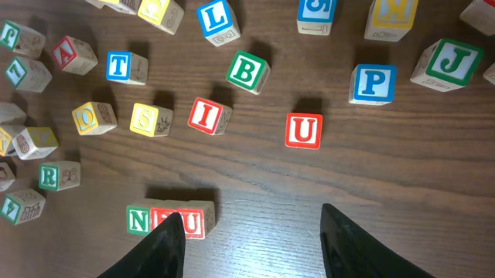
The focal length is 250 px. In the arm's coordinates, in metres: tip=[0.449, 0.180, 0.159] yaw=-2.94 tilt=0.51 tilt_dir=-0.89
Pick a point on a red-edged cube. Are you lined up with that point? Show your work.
Red-edged cube: at (305, 123)
Going straight down, the gripper lands at: (286, 175)
Offset right in the image: about 0.018 m
Offset up in the image: about 0.049 m
Image right, in the arm's axes = (cos(yaw), sin(yaw)) = (cos(-2.94), sin(-2.94)) = (-0.980, -0.200)
Image up, in the arm's axes = (-sin(yaw), cos(yaw)) = (0.200, -0.980)
Move = offset right * image right + offset up * image up = 0.018 * (-0.980, -0.200) + 0.049 * (0.200, -0.980) = (-0.008, -0.052) m
New position = tip + move = (0.449, 0.180) + (-0.008, -0.052) = (0.441, 0.128) m
Distance to move = sqrt((-0.008)^2 + (-0.052)^2) = 0.053 m
Lined up (within 0.02 m)? 0.053 >= 0.02, so no
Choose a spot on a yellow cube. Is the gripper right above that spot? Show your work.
Yellow cube: at (151, 116)
Going straight down, the gripper lands at: (286, 175)
Offset right in the image: about -0.134 m
Offset up in the image: about 0.058 m
Image right, in the arm's axes = (cos(yaw), sin(yaw)) = (cos(-2.94), sin(-2.94)) = (-0.980, -0.200)
Image up, in the arm's axes = (-sin(yaw), cos(yaw)) = (0.200, -0.980)
Move = offset right * image right + offset up * image up = -0.134 * (-0.980, -0.200) + 0.058 * (0.200, -0.980) = (0.143, -0.030) m
New position = tip + move = (0.449, 0.180) + (0.143, -0.030) = (0.592, 0.150) m
Distance to move = sqrt(0.143^2 + (-0.030)^2) = 0.146 m
Lined up (within 0.02 m)? 0.146 >= 0.02, so no
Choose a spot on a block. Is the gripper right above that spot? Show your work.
Block: at (451, 58)
Going straight down, the gripper lands at: (286, 175)
Offset right in the image: about 0.127 m
Offset up in the image: about 0.098 m
Image right, in the arm's axes = (cos(yaw), sin(yaw)) = (cos(-2.94), sin(-2.94)) = (-0.980, -0.200)
Image up, in the arm's axes = (-sin(yaw), cos(yaw)) = (0.200, -0.980)
Move = offset right * image right + offset up * image up = 0.127 * (-0.980, -0.200) + 0.098 * (0.200, -0.980) = (-0.105, -0.121) m
New position = tip + move = (0.449, 0.180) + (-0.105, -0.121) = (0.344, 0.059) m
Distance to move = sqrt((-0.105)^2 + (-0.121)^2) = 0.160 m
Lined up (within 0.02 m)? 0.160 >= 0.02, so no
